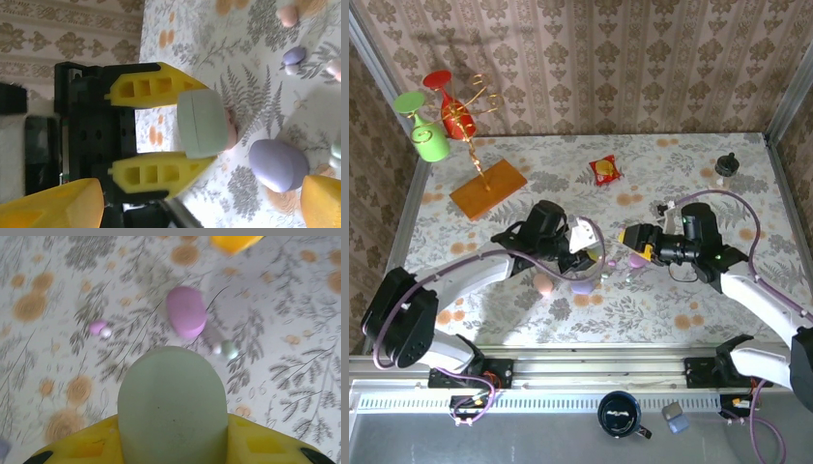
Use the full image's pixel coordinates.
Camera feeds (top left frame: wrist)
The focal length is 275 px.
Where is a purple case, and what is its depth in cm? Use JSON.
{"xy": [278, 164], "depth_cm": 24.4}
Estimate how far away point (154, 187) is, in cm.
16.5
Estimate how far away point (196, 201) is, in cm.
41.3
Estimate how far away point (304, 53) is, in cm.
25.5
